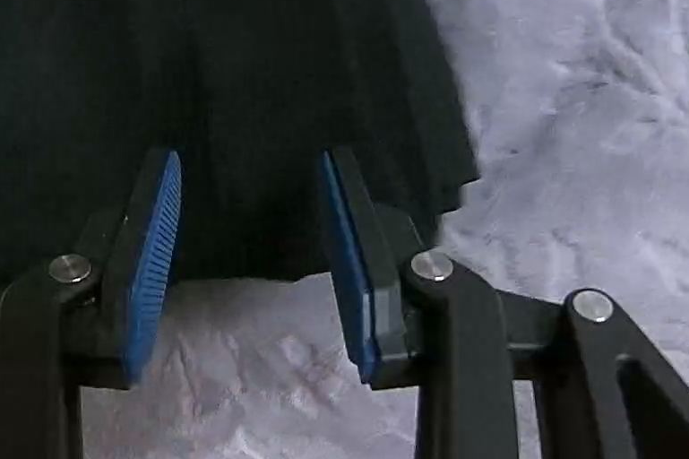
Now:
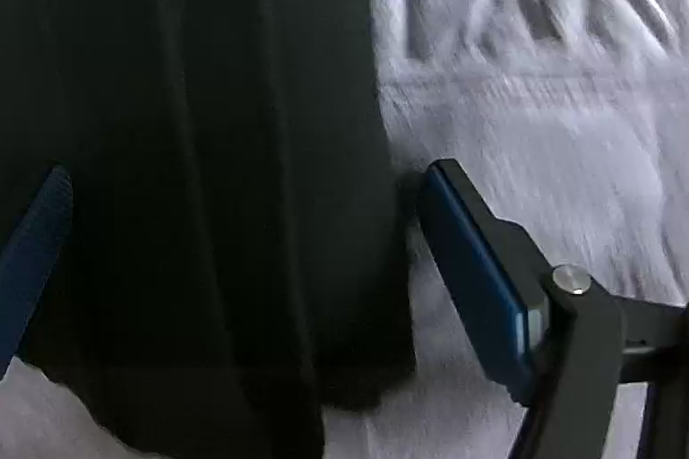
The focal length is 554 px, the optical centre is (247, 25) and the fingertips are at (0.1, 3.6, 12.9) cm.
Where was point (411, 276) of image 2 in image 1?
[465, 107]
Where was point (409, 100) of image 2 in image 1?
out of view
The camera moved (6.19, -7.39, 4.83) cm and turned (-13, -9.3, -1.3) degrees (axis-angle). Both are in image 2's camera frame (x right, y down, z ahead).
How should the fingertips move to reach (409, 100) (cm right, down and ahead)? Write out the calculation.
Same point in image 1: out of view, so can't triangulate
Depth ≈ 12.7 cm
Right of the camera ≈ 3.9 cm
Down from the camera ≈ 1.8 cm
From the fingertips = (right, down, depth) − fingertips = (3.9, 1.8, 12.7) − (0.1, 3.6, 12.9) = (3.8, -1.8, -0.2) cm
Would the fingertips close on that exact spot? no
